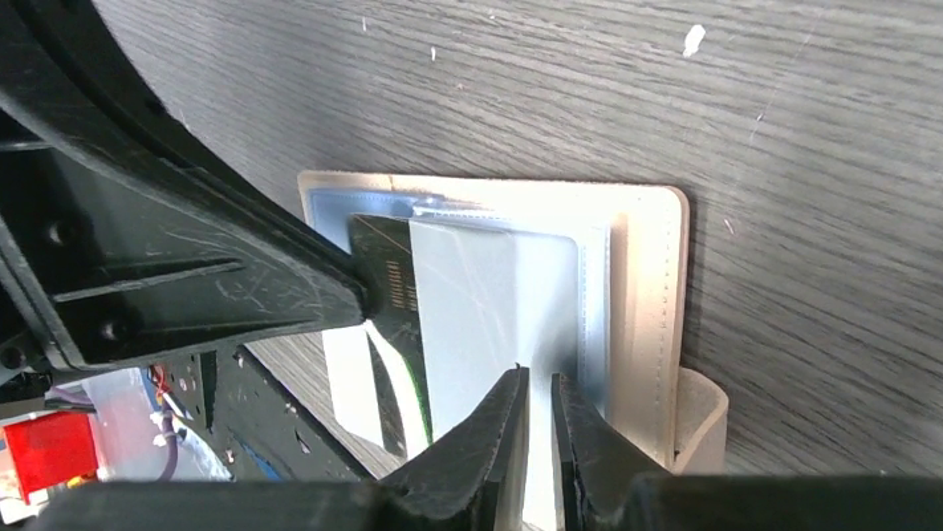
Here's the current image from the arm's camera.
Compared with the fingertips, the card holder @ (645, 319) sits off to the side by 25 millimetres right.
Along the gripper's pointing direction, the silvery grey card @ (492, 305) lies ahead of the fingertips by 20 millimetres.
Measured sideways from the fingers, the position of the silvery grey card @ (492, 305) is 12 millimetres left.
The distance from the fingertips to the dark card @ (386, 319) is 63 millimetres.
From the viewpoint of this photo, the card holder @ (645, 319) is 131 millimetres away.
